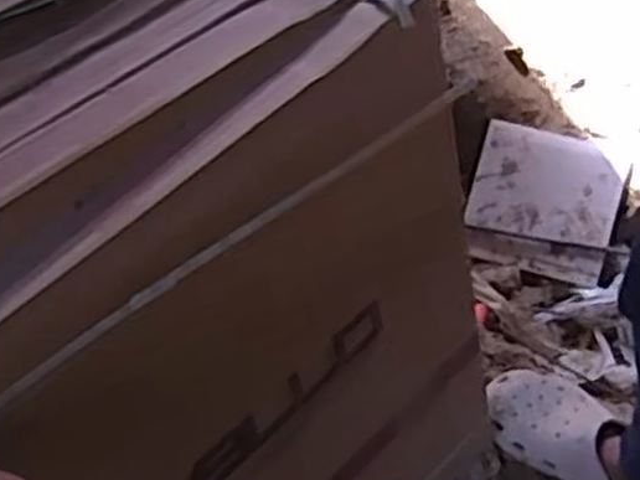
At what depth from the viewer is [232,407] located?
713mm

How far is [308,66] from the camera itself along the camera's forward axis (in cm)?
63.6

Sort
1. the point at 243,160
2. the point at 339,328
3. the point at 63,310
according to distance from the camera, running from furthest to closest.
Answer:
the point at 339,328
the point at 243,160
the point at 63,310

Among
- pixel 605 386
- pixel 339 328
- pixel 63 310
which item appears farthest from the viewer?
pixel 605 386

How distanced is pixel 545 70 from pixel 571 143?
0.422ft

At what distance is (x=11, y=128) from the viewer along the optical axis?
0.578 meters

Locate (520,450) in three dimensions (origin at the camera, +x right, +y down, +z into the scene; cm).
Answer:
(23.6, 25.3, 110.2)

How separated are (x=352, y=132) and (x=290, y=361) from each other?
20.2 cm

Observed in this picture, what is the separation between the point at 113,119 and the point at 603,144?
103.2 cm

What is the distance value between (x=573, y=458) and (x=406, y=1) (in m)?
0.630

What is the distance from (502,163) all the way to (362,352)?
2.319ft

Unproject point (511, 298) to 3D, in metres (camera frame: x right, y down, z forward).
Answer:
(0.283, 0.088, 1.380)

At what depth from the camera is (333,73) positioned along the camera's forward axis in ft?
2.094

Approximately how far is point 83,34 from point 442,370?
1.633ft

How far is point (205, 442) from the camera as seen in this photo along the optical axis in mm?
711

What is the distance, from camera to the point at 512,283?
1396 millimetres

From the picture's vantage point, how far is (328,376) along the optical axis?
2.551 feet

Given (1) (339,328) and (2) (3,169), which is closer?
(2) (3,169)

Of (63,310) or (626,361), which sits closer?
(63,310)

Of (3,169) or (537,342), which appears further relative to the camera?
(537,342)

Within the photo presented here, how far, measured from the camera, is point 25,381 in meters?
0.544

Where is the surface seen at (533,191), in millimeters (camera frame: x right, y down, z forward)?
(327, -75, 1435)

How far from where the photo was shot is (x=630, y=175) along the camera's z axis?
141.9cm
